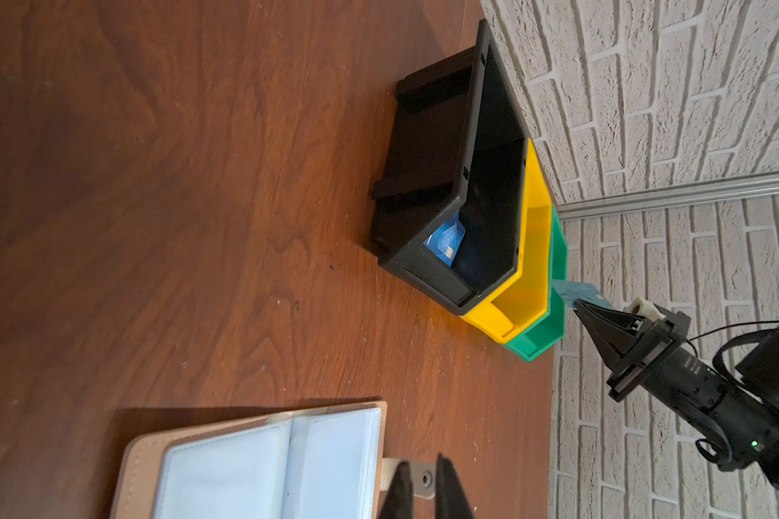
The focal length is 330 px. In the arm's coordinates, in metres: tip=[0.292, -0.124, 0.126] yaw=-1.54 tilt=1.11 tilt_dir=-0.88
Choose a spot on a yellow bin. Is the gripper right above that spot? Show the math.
Yellow bin: pixel (497, 311)
Where the gripper would land: (219, 410)
Offset right in the image ≈ 0.257 m
Offset up in the image ≈ 0.049 m
Image right, in the arm's axes = (cos(yaw), sin(yaw)) = (cos(-1.54), sin(-1.54)) = (0.031, -1.000)
Image up, in the arm's axes = (-sin(yaw), cos(yaw)) = (1.000, 0.031)
Move = offset right × image right + offset up × image up = 0.257 × (0.031, -1.000) + 0.049 × (1.000, 0.031) = (0.057, -0.255) m
Goal = tip + move = (0.292, -0.124) + (0.057, -0.255) = (0.349, -0.379) m
Distance to move = √(0.057² + (-0.255)²) = 0.261 m
Lined up (within 0.02 m)? 0.261 ≥ 0.02, so no
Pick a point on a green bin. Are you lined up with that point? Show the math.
Green bin: pixel (539, 338)
Where the gripper would land: (219, 410)
Offset right in the image ≈ 0.424 m
Offset up in the image ≈ 0.016 m
Image right, in the arm's axes = (cos(yaw), sin(yaw)) = (cos(-1.54), sin(-1.54)) = (0.031, -1.000)
Image up, in the arm's axes = (-sin(yaw), cos(yaw)) = (1.000, 0.031)
Move = offset right × image right + offset up × image up = 0.424 × (0.031, -1.000) + 0.016 × (1.000, 0.031) = (0.029, -0.424) m
Goal = tip + move = (0.292, -0.124) + (0.029, -0.424) = (0.321, -0.548) m
Distance to move = √(0.029² + (-0.424)²) = 0.425 m
Lined up (within 0.02 m)? 0.425 ≥ 0.02, so no
